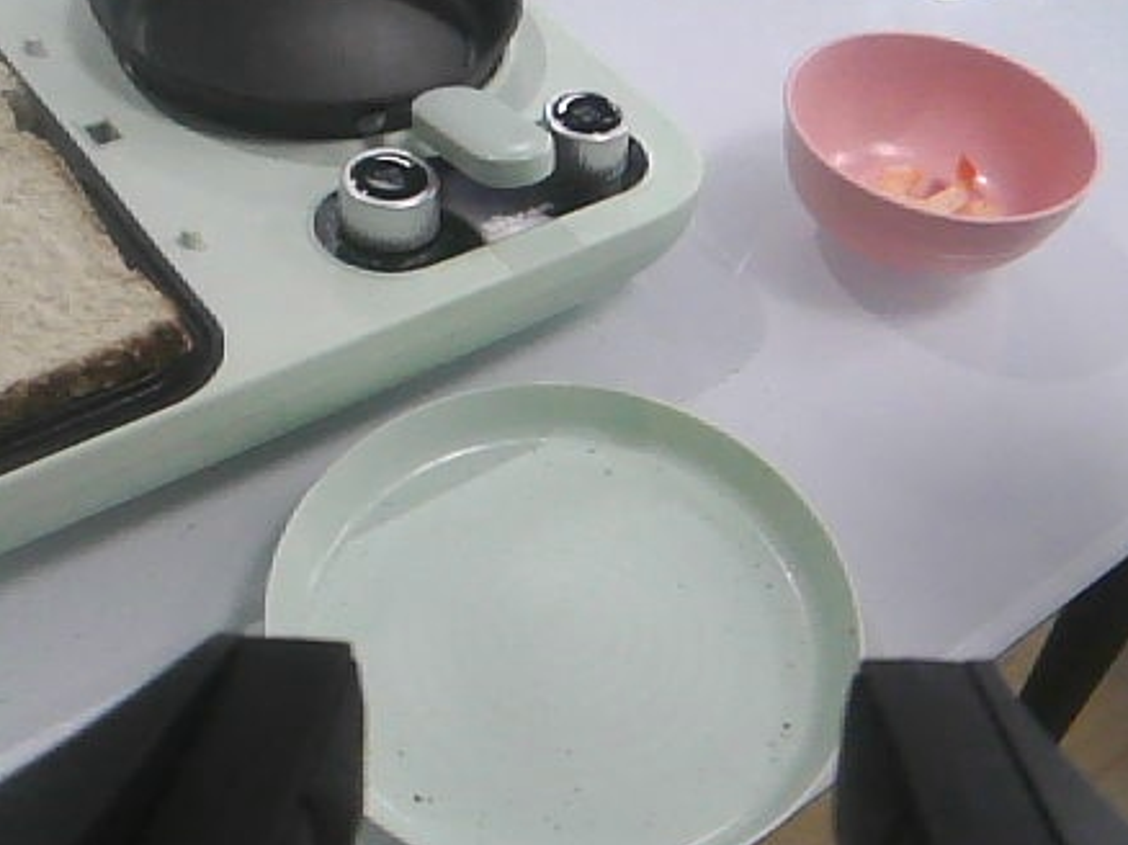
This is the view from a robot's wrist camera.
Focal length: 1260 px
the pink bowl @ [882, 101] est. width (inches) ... 5.3
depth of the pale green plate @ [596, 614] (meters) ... 0.414
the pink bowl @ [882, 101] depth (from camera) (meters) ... 0.584
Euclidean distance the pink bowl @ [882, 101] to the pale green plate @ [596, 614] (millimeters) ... 302
